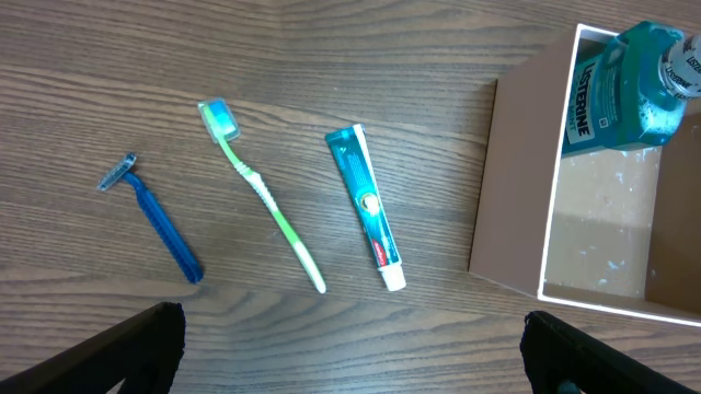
Question: Which direction, right or left, gets the teal bottle over to the toothpaste?
Answer: left

Question: If the robot picked up the toothpaste and carried it to the teal bottle, would that object end up farther from the camera or closer to it than where it started?
Answer: closer

